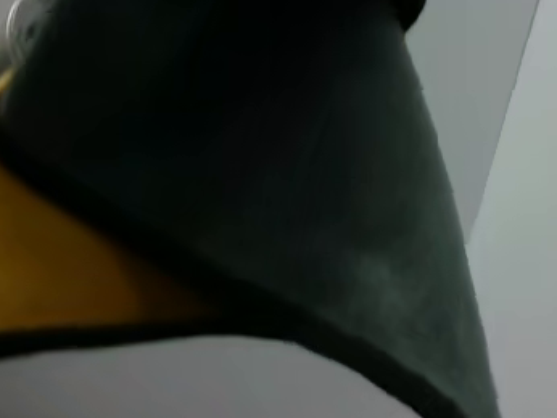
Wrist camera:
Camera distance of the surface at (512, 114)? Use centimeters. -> 88.2 cm
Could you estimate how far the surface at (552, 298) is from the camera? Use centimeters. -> 78.0 cm
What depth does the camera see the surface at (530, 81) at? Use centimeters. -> 87.3 cm
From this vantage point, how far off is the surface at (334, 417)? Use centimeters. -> 84.3 cm
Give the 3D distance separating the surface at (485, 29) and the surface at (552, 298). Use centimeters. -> 25.5 cm
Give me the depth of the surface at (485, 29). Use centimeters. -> 87.1 cm
